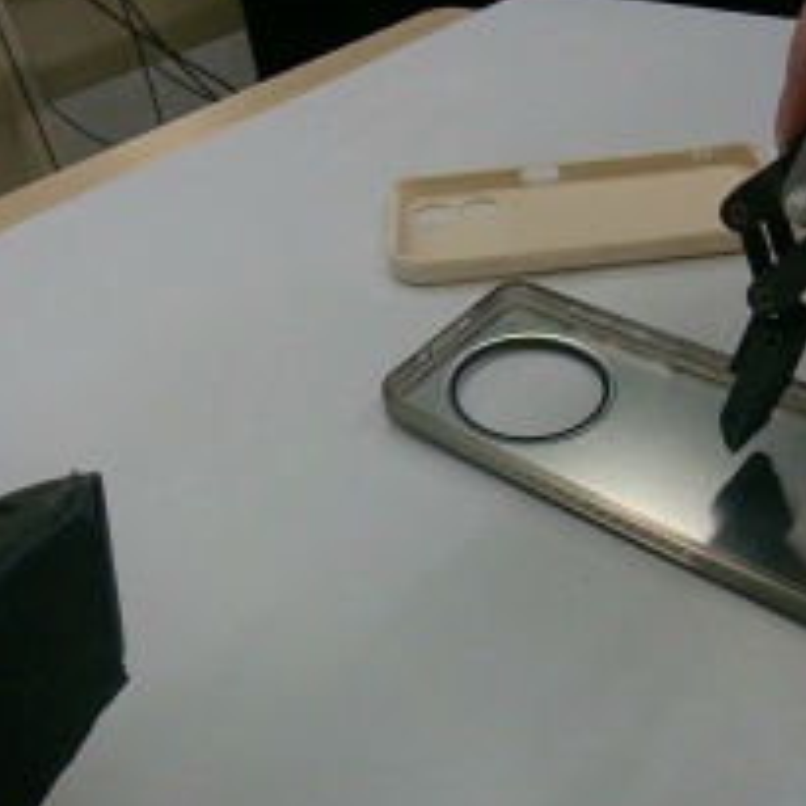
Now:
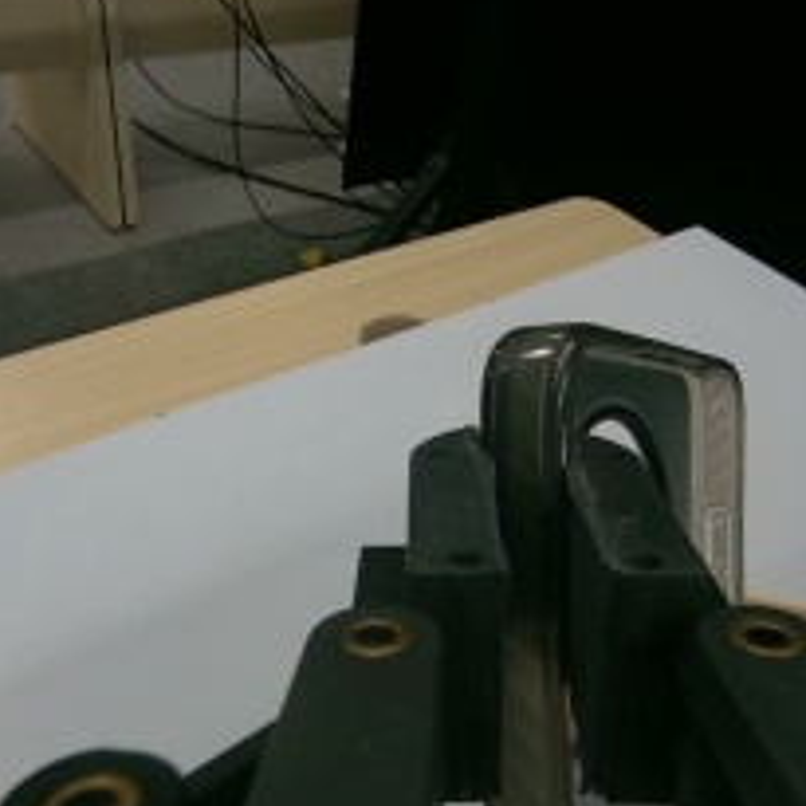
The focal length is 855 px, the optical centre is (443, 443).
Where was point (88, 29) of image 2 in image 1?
[5, 80]
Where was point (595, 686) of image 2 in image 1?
on the gripper
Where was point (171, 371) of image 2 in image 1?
[85, 192]
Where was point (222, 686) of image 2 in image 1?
[142, 315]
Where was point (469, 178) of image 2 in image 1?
hidden
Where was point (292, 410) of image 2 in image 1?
[182, 170]
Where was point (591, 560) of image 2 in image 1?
on the gripper
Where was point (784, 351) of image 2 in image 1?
[611, 38]
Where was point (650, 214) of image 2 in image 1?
hidden
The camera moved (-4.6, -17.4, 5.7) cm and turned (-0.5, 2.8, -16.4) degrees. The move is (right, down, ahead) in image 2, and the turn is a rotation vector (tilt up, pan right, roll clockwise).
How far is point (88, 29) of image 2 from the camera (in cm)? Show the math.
In image 1: (5, 80)
Lens distortion: small
Corrected for the turn = (5, 80) rotated by (0.5, -2.8, 16.4) degrees = (76, -56)
Parallax in y = -56 - 29 = -85 px
Pixels from centre = -56 - 443 = -499 px
Depth = (focal length * move down - pixels from centre * move ahead) / parallax = (855 * (-17.4) - (-499) * 5.7) / (-85) = (-14877 - (-2844.3)) / (-85) = -12032.7 / (-85) = 141.6 cm
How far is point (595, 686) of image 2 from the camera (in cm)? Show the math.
In image 1: it moves with the camera, so can't triangulate
Depth by eye: about 8.1 cm
